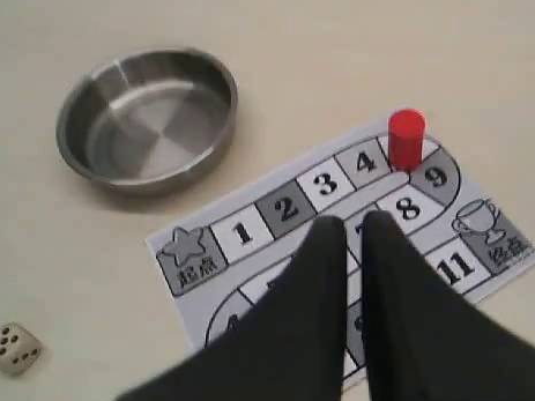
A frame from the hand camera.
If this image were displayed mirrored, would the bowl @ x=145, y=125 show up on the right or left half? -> right
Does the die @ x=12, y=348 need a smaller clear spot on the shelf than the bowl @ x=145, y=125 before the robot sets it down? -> yes
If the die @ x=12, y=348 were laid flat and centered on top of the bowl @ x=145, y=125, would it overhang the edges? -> no
